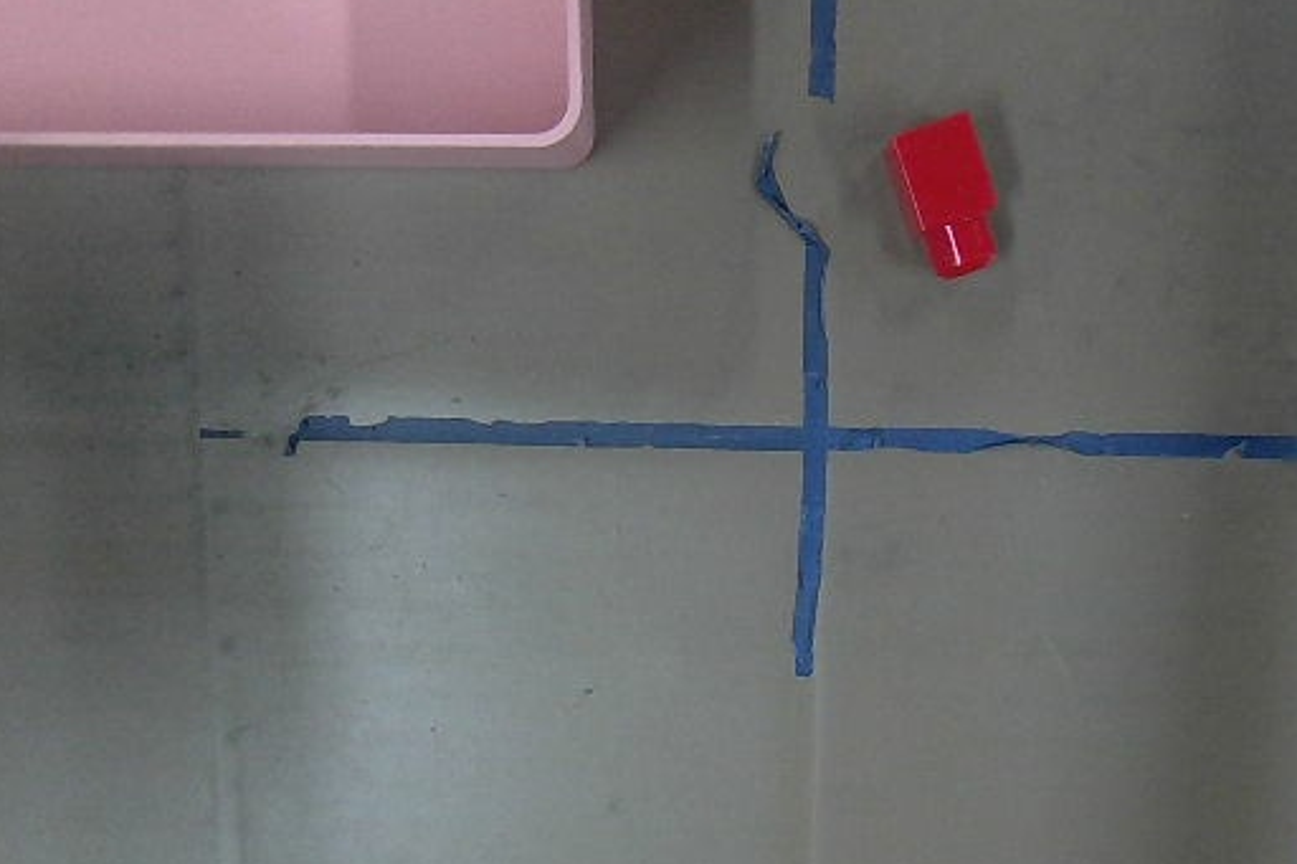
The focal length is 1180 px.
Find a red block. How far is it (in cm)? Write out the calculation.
Location: (946, 193)
Edge pixels: (925, 125), (974, 272)
Apparent size = sqrt((974 - 925)^2 + (272 - 125)^2) = 155 px
Actual size: about 5.8 cm
Distance from the camera = focal length * actual size / apparent size = 1180 * 5.8 / 155 = 44.2 cm
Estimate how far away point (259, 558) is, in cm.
49.1
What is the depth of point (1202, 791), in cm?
52.6
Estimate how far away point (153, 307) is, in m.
0.473
